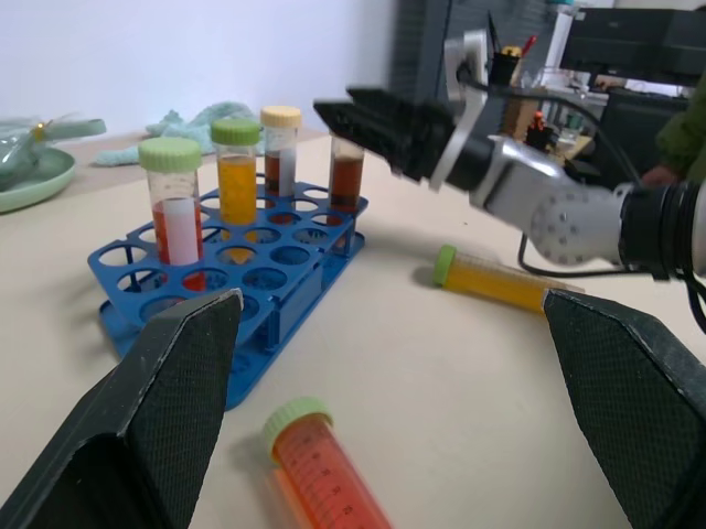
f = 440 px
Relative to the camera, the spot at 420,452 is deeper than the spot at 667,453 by 158 mm.
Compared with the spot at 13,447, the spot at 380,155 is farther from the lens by 149 mm.
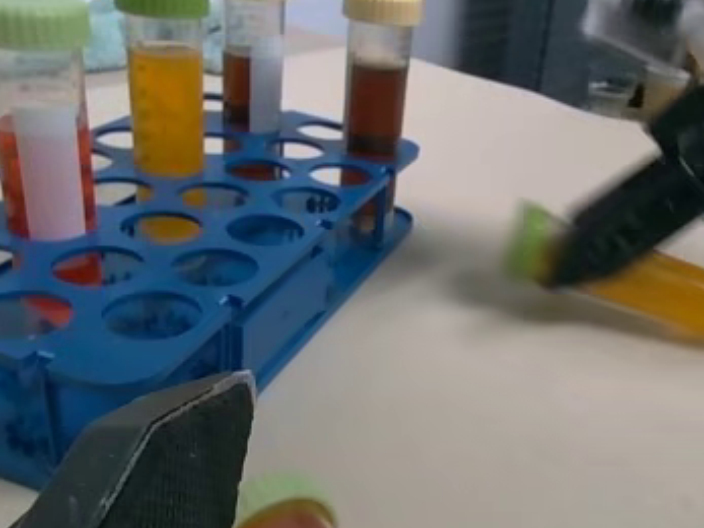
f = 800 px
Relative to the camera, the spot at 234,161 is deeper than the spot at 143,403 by 281 mm.
